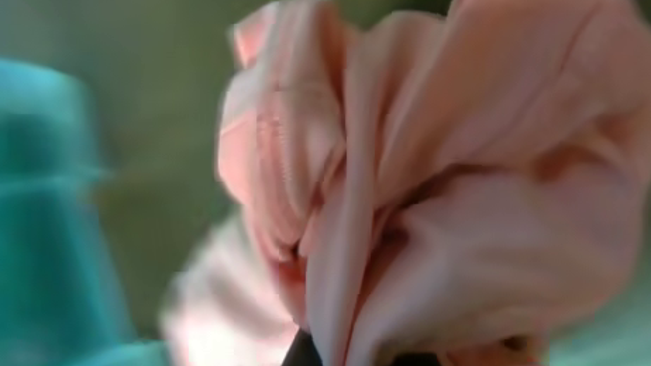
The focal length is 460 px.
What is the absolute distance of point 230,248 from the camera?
0.225 m

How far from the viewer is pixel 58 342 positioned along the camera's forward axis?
0.243 meters

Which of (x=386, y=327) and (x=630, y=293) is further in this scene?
(x=630, y=293)

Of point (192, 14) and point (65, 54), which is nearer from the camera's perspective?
point (192, 14)

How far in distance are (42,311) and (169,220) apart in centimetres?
7.5

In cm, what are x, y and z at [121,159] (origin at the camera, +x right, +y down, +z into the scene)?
(-11.5, -1.3, 27.0)

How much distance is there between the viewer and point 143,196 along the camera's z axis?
26.4 centimetres

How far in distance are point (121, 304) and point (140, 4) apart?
172 millimetres

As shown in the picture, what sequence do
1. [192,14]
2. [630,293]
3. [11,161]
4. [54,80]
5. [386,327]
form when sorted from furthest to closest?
1. [54,80]
2. [11,161]
3. [192,14]
4. [630,293]
5. [386,327]

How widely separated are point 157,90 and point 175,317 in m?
0.123

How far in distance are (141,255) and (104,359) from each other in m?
0.058

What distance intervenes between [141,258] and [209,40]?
0.427 feet

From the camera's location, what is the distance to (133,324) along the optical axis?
280mm

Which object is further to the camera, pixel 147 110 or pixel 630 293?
pixel 147 110

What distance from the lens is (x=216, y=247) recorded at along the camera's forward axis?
234 mm

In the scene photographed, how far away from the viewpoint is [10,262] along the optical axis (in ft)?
0.777

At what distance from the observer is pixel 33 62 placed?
30.4cm

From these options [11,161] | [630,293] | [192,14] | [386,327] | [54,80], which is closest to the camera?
[386,327]

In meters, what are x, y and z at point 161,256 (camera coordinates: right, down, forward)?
(-0.090, 0.041, 0.261)

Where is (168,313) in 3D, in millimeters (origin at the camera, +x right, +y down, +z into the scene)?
(-87, 73, 262)

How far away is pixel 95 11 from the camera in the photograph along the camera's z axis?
26.8cm

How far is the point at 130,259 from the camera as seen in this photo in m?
0.276

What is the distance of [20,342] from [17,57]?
0.614 feet
